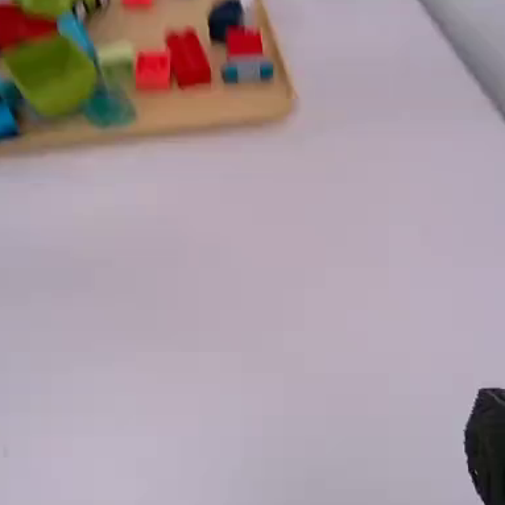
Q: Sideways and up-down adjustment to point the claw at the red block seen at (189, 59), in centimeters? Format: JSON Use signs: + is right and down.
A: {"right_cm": -3.3, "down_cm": -0.7}
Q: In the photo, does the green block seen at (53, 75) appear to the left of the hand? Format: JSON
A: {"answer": true}
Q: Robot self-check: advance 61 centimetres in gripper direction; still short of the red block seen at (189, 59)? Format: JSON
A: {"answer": false}
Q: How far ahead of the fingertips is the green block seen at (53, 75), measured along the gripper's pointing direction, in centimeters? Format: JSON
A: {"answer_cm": 41.3}
